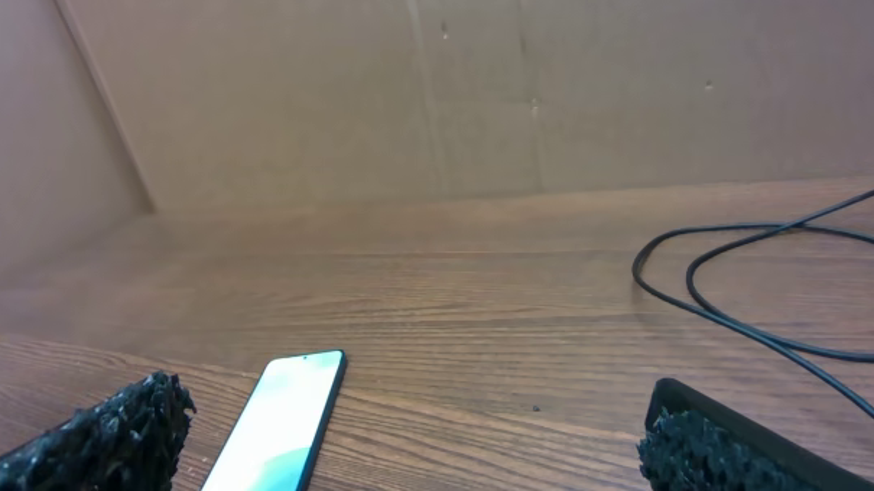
Quick one: is the phone leftward of the tool tip? (Y/N)
Y
if the hand moves 30 cm straight ahead, does it still fall short of the phone
(Y/N)
N
In the gripper's camera frame: up or down to point at the phone?
Go down to aim at the phone.
